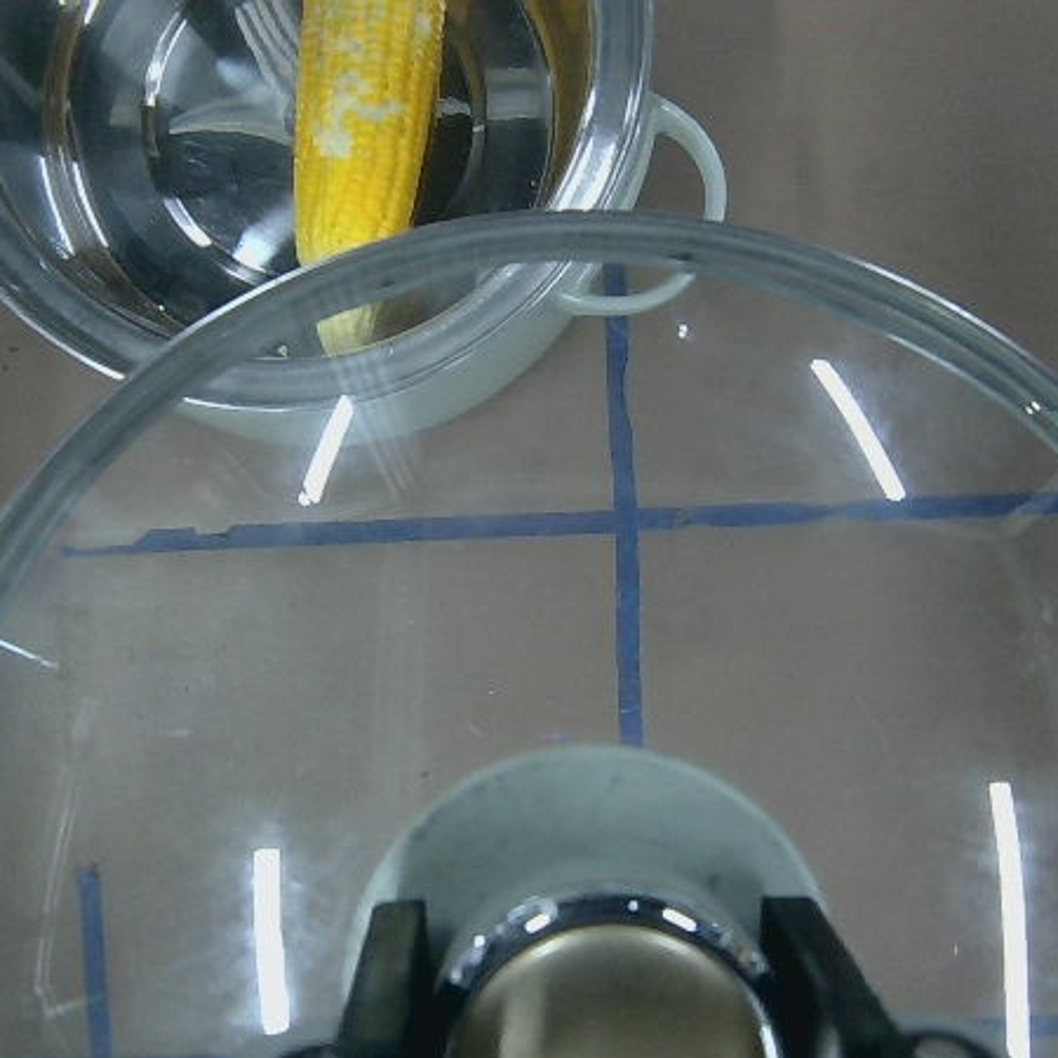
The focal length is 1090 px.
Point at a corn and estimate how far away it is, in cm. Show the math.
Location: (370, 52)
Opposite edges: (297, 127), (429, 134)
Size in the image = sqrt((429 - 297)**2 + (134 - 127)**2) = 132 px
Physical size ~ 4.7 cm
Distance from the camera = focal length * physical size / size in the image = 1090 * 4.7 / 132 = 38.8 cm
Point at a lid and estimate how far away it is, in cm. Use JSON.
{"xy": [786, 534], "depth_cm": 48.1}
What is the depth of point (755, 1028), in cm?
12.5
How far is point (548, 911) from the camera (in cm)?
13.1
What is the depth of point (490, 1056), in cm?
12.4
